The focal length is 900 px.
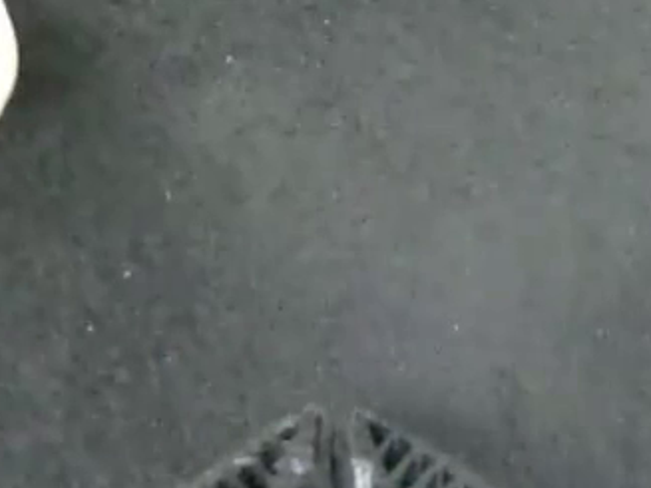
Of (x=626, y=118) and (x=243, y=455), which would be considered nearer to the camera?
(x=243, y=455)

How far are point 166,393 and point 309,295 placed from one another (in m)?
0.03

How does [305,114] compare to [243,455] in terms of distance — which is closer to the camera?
[243,455]

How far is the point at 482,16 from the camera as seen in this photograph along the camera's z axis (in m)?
0.18

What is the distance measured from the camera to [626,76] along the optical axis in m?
0.18

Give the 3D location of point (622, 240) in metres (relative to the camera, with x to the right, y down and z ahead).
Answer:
(0.057, -0.001, 0.168)

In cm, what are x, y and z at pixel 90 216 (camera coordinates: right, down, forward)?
(-3.7, -0.4, 15.1)

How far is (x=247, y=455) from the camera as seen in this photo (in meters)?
0.12

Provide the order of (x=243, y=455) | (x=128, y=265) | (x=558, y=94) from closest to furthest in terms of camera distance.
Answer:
(x=243, y=455), (x=128, y=265), (x=558, y=94)

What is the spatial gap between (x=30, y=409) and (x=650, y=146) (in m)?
0.12

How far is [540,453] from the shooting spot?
0.15 metres

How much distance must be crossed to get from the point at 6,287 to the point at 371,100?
2.76 inches

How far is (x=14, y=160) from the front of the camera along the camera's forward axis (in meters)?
0.15

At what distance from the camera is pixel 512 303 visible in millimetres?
159

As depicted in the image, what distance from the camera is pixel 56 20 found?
16.3cm

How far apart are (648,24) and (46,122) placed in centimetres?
12.0

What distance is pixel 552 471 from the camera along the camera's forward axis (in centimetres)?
14.9

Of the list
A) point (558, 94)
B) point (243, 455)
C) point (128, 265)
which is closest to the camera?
point (243, 455)

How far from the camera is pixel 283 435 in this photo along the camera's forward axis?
12.8 centimetres

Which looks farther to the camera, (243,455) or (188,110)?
(188,110)

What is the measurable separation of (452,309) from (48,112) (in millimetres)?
74

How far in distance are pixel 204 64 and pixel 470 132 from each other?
49 mm

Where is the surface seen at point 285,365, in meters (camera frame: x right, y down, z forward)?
(-0.007, 0.020, 0.148)
